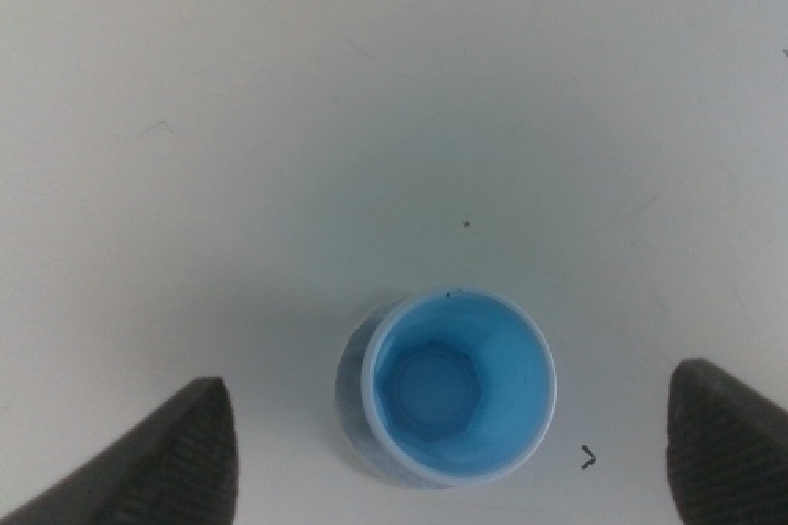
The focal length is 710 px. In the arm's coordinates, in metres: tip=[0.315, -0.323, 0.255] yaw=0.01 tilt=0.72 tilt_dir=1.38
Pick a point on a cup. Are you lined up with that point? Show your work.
Cup: pixel (445, 376)
Spot straight below the gripper: (375, 459)
Error right in the image ≈ 0.031 m
Error up in the image ≈ 0.035 m
Image right, in the arm's axes = (cos(yaw), sin(yaw)) = (cos(0.01), sin(0.01)) = (1.000, 0.010)
Image up, in the arm's axes = (-sin(yaw), cos(yaw)) = (-0.010, 1.000)
Move = error right * image right + error up * image up = 0.031 * (1.000, 0.010) + 0.035 * (-0.010, 1.000) = (0.031, 0.035) m
Goal = tip + move = (0.315, -0.323) + (0.031, 0.035) = (0.346, -0.288) m
Length of the move = sqrt(0.031^2 + 0.035^2) = 0.047 m
Lined up (within 0.02 m)? 0.047 >= 0.02, so no
